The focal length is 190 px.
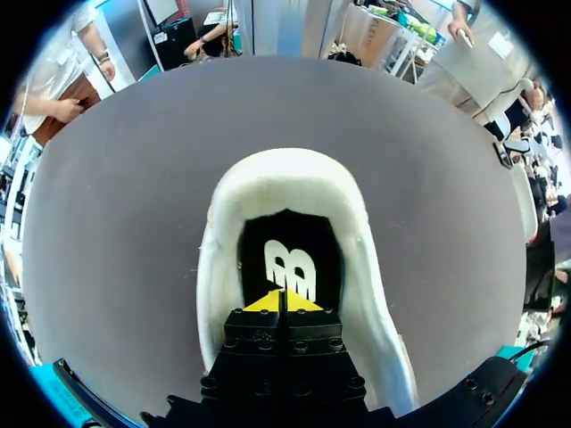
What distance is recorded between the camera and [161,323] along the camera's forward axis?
0.443 ft

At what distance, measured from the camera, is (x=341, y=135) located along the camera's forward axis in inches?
7.78

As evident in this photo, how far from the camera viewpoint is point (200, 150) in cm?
18.3

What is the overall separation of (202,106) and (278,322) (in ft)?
0.83

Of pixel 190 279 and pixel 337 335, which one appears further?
pixel 190 279

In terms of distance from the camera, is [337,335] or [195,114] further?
[195,114]

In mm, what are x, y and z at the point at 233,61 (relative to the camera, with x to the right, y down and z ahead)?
(-87, -270, 233)

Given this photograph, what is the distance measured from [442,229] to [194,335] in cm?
30.2

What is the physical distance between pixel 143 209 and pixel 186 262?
0.268ft

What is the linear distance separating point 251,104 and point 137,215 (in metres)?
0.19

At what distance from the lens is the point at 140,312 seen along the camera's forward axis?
5.32 inches

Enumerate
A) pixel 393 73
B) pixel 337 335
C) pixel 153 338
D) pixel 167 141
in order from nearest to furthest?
pixel 337 335 → pixel 153 338 → pixel 167 141 → pixel 393 73

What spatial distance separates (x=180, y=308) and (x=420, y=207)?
27.8cm

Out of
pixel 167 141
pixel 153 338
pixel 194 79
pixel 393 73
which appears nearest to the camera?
pixel 153 338

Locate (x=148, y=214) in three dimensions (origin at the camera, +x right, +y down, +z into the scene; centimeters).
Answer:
(-14.2, -0.4, 16.2)

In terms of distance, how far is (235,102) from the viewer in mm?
204

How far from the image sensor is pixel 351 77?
0.777ft

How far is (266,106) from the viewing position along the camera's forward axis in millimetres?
204

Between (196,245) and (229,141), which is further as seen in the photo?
(229,141)

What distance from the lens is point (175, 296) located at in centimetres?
14.4

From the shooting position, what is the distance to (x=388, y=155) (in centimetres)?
19.6

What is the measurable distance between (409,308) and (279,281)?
0.503 ft

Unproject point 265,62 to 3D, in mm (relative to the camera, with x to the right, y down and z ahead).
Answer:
(-30, -259, 234)
